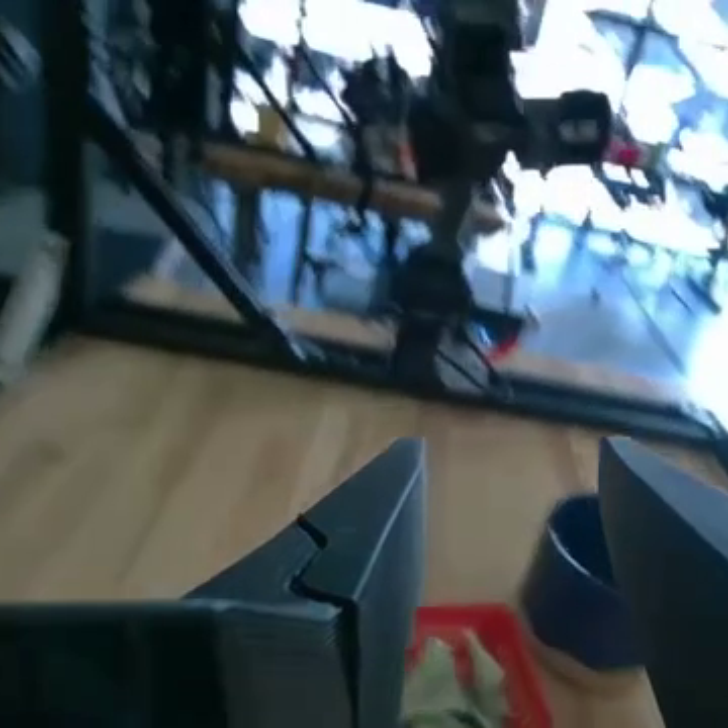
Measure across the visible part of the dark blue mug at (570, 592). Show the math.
Actual span ≈ 9.9 cm
Endpoints: (550, 516), (591, 671)
Span in the image = sqrt((591 - 550)^2 + (671 - 516)^2) = 160 px
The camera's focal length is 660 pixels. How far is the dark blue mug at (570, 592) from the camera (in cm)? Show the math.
Distance from the camera = focal length * actual span / span in the image = 660 * 9.9 / 160 = 40.8 cm
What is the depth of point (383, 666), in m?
0.072
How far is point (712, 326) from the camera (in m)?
4.035
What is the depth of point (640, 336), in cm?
356.4
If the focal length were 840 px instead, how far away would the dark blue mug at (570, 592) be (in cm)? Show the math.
Distance from the camera = focal length * actual span / span in the image = 840 * 9.9 / 160 = 52.0 cm
